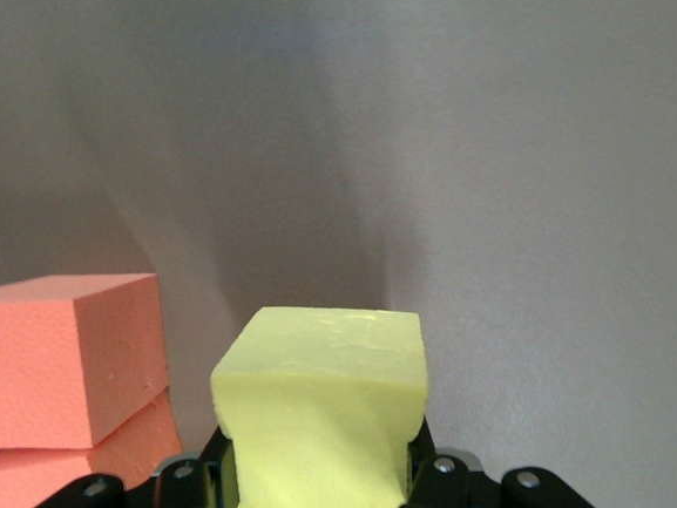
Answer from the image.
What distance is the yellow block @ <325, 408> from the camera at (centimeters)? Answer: 12.3 cm
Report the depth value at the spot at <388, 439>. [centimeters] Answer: 12.3 cm
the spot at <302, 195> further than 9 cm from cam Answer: yes
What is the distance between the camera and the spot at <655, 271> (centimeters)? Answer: 20.3 cm
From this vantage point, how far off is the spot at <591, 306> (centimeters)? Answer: 20.8 cm
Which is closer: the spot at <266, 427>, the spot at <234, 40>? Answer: the spot at <266, 427>
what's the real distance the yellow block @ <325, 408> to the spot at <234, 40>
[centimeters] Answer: 17.3 cm
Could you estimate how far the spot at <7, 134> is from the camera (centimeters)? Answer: 23.0 cm
